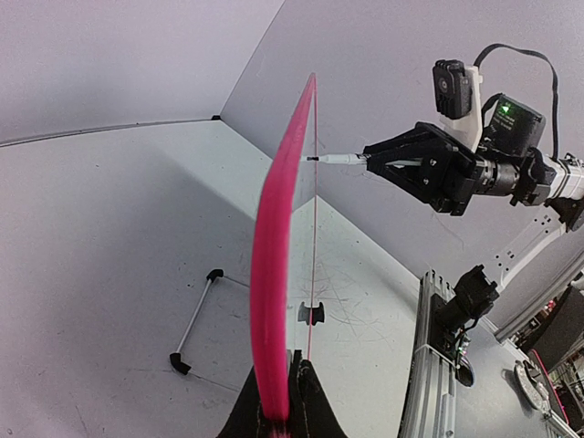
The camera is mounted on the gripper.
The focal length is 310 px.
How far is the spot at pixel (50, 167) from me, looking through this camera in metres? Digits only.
0.376
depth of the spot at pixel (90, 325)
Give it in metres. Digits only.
0.258
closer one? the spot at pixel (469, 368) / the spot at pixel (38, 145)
spot at pixel (38, 145)
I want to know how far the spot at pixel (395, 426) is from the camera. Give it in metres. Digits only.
0.345
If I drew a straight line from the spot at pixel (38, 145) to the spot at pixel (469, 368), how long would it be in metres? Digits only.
0.913
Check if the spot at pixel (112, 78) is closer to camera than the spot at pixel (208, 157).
Yes.
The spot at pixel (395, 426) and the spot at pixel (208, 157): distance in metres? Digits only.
0.611
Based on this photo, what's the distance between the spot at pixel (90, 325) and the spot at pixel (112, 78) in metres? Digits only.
0.466
